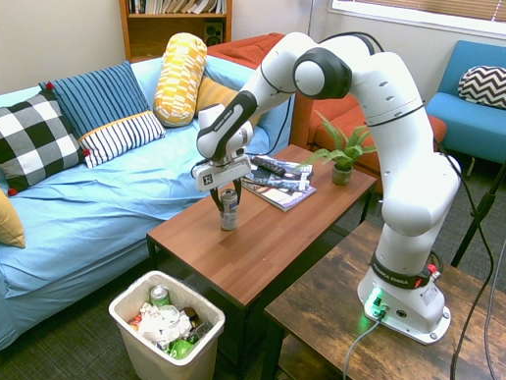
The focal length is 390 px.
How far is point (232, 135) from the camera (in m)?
1.01
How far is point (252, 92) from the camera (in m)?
0.94
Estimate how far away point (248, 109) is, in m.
0.95
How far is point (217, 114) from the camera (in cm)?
114.3
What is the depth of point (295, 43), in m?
0.84
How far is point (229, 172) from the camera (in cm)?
126.1
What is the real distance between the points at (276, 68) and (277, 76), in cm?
1.8
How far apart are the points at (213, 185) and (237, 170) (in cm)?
9.6
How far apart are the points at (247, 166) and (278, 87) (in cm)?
40.7
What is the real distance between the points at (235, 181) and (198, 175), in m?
0.14
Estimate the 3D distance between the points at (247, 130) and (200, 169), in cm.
20.2
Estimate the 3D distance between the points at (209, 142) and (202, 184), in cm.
20.7
